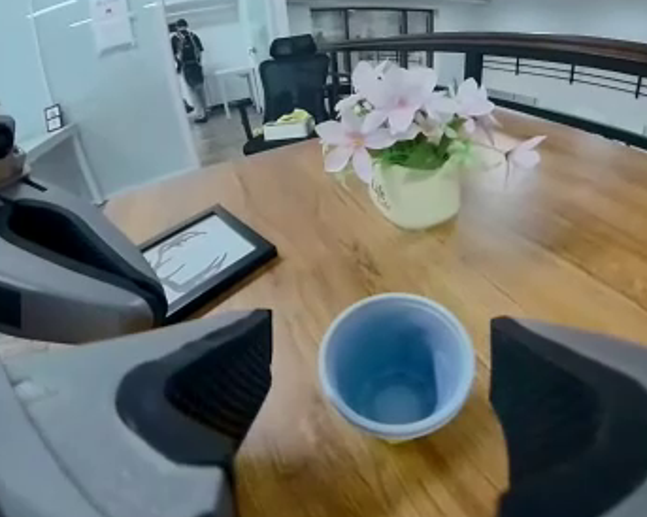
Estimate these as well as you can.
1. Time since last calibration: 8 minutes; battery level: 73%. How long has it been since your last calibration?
It has been 8 minutes since my last calibration.
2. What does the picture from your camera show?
It shows a cup, a framed picture and a pot of flowers on a wooden table in an office-like space, with gripper jaws in the foreground.
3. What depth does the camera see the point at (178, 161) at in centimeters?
254 centimeters
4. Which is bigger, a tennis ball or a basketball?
A basketball is bigger than a tennis ball.
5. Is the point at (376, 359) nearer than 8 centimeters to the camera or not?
no
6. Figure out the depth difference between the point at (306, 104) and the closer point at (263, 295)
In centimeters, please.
153 centimeters
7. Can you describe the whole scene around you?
A wooden table holds an open cup between dark-tipped gripper jaws, with a black-framed picture to the left and a pale pot of pink and white flowers behind. Beyond the table are a black office chair, glass partitions and a person standing in the background.
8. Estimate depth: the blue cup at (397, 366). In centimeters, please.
19 centimeters
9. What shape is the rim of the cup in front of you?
The rim of the cup is round.
